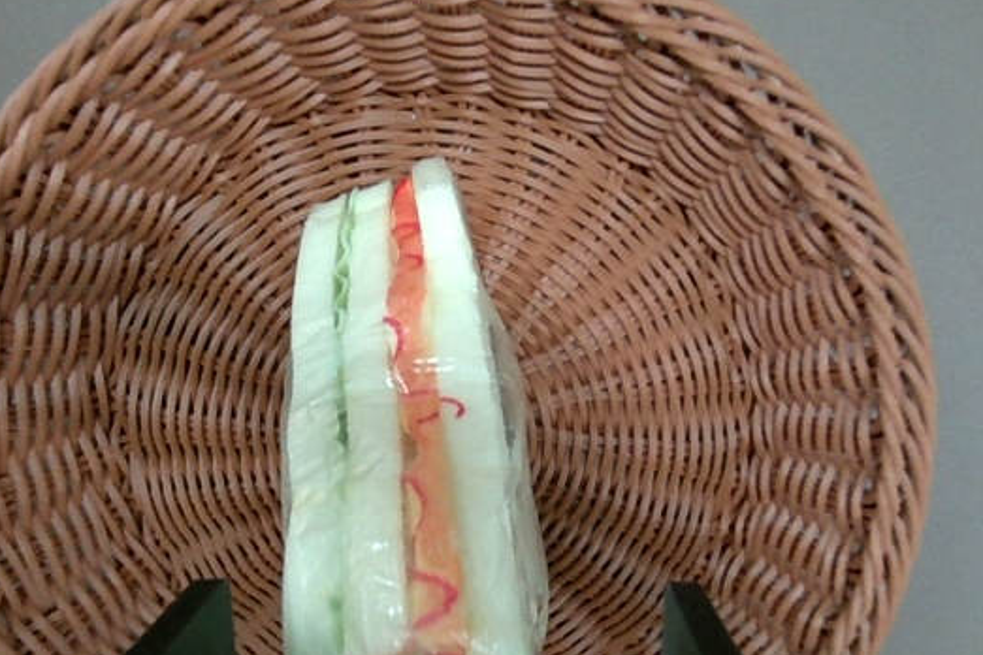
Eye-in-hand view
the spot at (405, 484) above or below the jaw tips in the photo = above
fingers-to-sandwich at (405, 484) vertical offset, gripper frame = 3 cm up
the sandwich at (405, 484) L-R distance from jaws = 1 cm left
